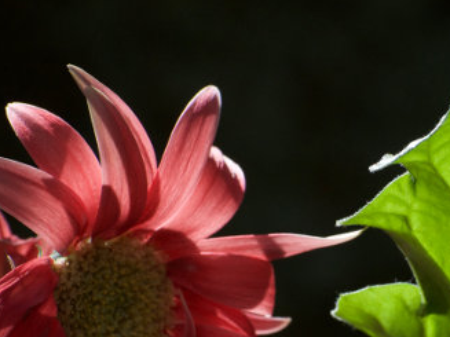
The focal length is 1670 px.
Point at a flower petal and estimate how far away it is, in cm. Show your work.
Location: (117, 156)
Edges: (91, 76), (130, 222)
Span in the image = √((130 − 91)² + (222 − 76)²) = 151 px
Physical span ≈ 2.4 cm
Distance from the camera = focal length × physical span / span in the image = 1670 × 2.4 / 151 = 26.5 cm
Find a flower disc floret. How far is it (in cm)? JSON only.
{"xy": [113, 308], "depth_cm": 27.1}
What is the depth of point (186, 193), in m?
0.27
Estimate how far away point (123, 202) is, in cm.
26.8
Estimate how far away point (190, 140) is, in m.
0.26
